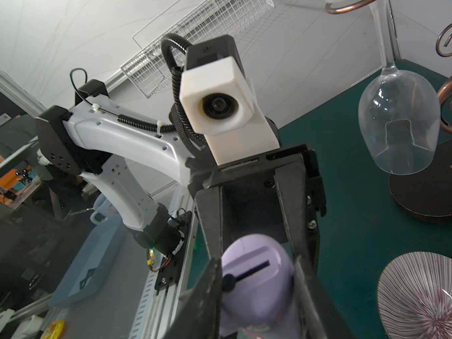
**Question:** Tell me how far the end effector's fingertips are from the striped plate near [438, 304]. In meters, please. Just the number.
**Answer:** 0.30

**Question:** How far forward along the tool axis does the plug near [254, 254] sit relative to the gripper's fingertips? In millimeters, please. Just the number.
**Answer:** 5

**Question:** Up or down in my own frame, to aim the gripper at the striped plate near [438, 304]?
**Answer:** down

